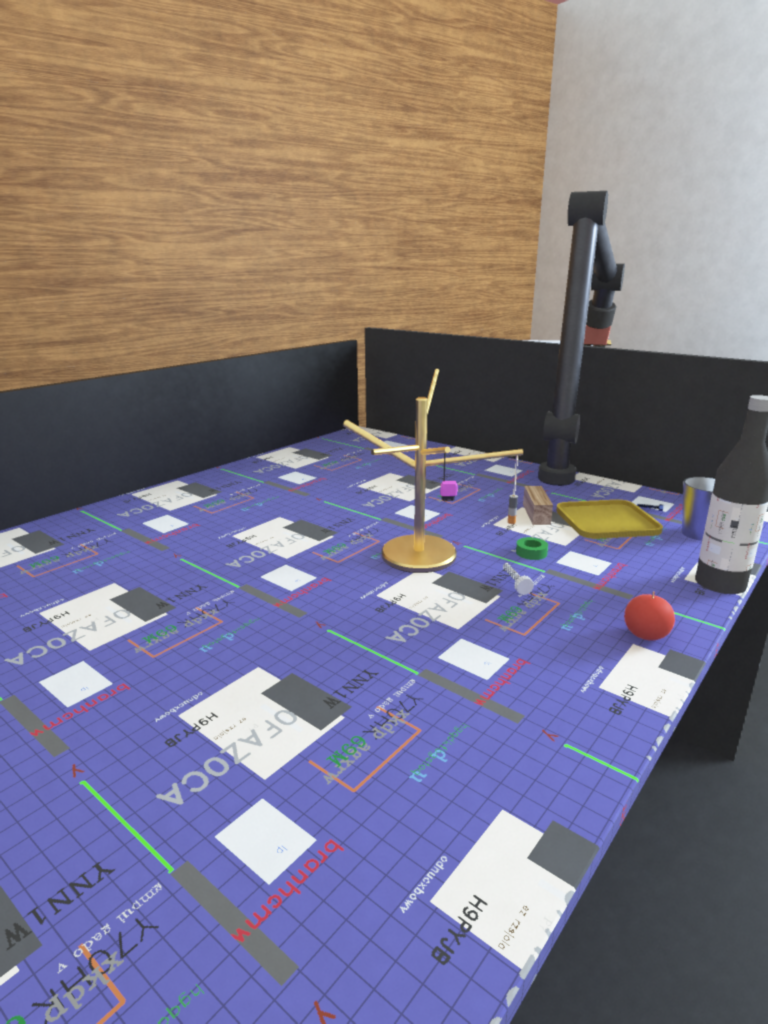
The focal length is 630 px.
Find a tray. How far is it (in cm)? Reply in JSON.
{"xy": [608, 519], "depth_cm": 125.3}
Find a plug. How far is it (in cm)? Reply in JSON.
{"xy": [448, 490], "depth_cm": 97.0}
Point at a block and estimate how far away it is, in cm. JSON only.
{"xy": [537, 505], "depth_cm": 122.2}
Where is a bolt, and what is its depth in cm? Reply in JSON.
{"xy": [520, 582], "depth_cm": 97.2}
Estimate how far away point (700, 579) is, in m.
1.01
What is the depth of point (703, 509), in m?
1.14
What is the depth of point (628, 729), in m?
0.70
